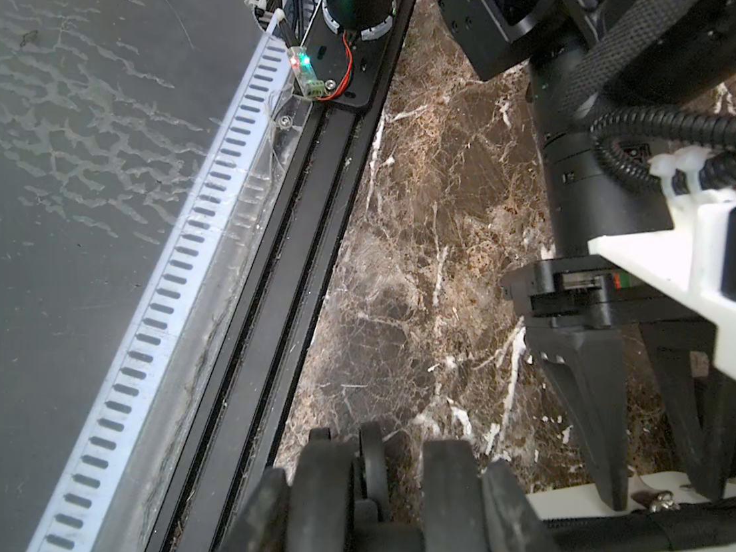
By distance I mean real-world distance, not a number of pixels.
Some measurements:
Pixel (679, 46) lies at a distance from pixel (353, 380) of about 264 millimetres.
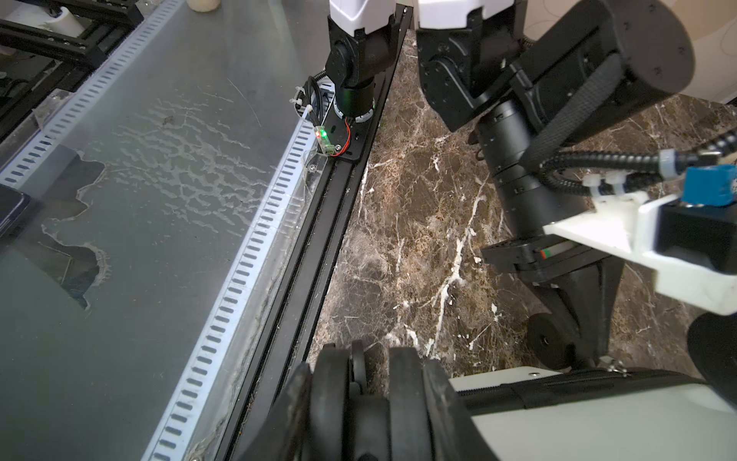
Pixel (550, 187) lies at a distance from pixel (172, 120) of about 531 millimetres.
